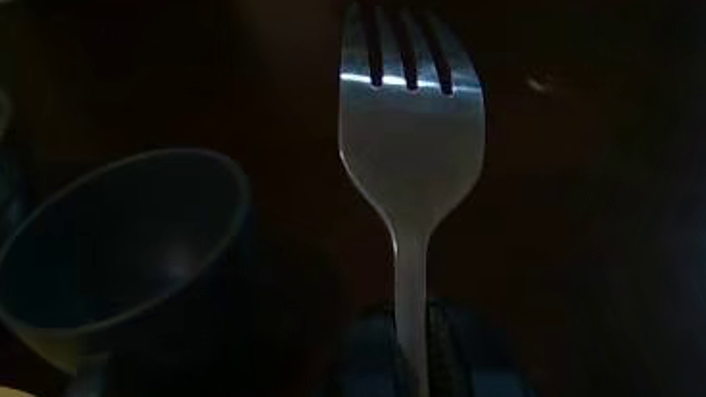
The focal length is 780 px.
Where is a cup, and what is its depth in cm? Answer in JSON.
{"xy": [144, 307], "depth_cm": 22.2}
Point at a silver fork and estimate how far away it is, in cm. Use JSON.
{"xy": [409, 116], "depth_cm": 12.7}
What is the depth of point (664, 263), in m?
0.25
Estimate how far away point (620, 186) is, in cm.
28.2
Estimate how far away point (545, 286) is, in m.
0.25
